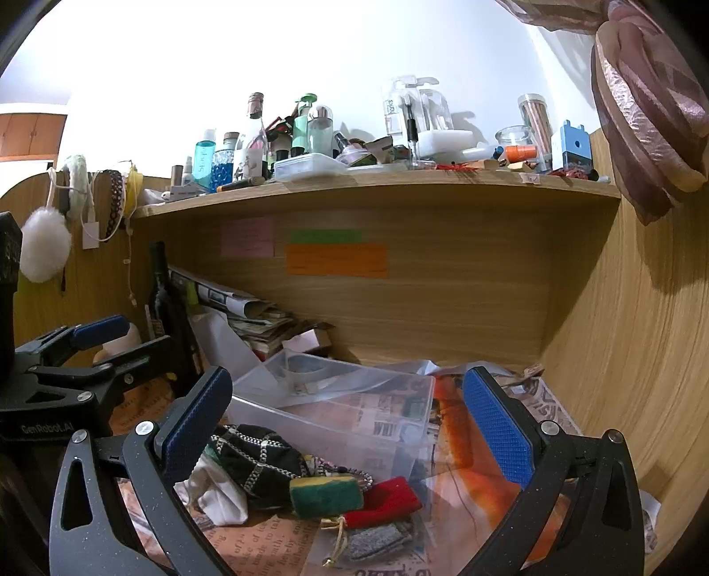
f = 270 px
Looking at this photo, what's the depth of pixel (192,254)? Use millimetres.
Approximately 592 millimetres.
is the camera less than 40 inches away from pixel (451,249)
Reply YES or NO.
YES.
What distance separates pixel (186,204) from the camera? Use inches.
Approximately 13.3 inches.
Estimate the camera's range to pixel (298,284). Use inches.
Approximately 21.8 inches.
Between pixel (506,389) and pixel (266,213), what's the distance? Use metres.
Approximately 0.607 metres.
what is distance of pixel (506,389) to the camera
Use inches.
Approximately 17.7 inches.
